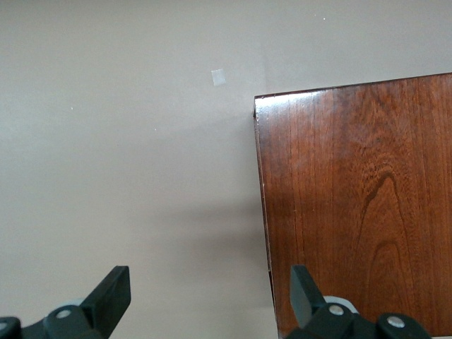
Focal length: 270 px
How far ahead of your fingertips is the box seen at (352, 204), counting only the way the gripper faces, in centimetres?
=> 18.6 centimetres
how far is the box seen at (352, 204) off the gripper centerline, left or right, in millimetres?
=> Right by 169 millimetres
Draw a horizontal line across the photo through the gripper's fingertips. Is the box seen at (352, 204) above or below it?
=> Above
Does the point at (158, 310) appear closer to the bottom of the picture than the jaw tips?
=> Yes
